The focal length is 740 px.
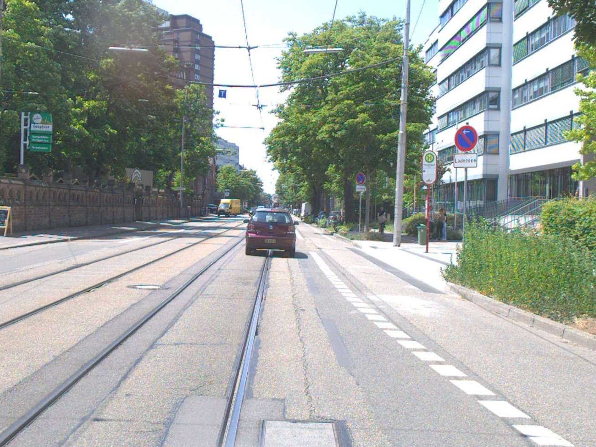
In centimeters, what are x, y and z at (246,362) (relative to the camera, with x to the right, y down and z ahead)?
(-52, 134, 750)

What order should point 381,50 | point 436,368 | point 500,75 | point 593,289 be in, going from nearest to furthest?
point 436,368, point 593,289, point 381,50, point 500,75

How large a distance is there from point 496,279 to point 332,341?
20.2ft

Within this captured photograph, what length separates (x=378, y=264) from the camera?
74.7 ft

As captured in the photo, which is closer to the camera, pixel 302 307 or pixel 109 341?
pixel 109 341

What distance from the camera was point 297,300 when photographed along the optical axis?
1231cm

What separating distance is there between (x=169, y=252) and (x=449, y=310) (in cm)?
1346

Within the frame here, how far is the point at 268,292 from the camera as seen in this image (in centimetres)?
1345

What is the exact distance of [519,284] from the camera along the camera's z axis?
12.8 meters

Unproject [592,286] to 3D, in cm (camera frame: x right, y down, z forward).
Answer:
(437, 89, 1119)

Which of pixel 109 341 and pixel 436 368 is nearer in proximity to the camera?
pixel 436 368

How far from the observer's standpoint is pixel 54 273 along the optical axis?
1563 cm

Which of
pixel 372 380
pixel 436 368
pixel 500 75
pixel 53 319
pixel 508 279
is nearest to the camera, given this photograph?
pixel 372 380

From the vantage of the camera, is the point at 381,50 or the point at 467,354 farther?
the point at 381,50

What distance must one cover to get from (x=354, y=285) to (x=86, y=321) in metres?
6.99

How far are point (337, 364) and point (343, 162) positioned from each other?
34.5 metres

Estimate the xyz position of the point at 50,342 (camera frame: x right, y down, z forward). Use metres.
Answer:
(-2.70, 1.24, 8.01)

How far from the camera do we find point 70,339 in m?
8.14

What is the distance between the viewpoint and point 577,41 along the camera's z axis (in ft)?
41.4

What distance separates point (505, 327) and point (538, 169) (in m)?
39.3

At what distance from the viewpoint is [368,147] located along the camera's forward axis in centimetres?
3997

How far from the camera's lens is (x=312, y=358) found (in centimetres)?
752

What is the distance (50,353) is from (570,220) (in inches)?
720
